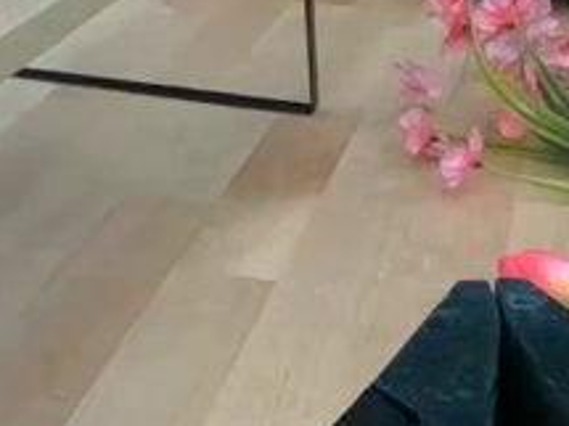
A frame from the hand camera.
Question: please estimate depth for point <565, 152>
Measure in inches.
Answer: Looking through the camera, point <565, 152> is about 16.7 in away.

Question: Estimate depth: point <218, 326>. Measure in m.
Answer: The camera sees point <218, 326> at a depth of 0.352 m.

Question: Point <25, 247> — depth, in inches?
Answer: The depth of point <25, 247> is 15.9 in.

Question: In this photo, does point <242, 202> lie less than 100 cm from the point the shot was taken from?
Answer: Yes.

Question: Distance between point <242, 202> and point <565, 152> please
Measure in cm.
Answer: The actual distance between point <242, 202> and point <565, 152> is close to 16.5 cm.

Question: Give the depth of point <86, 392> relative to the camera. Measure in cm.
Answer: Point <86, 392> lies at roughly 32.8 cm from the camera.

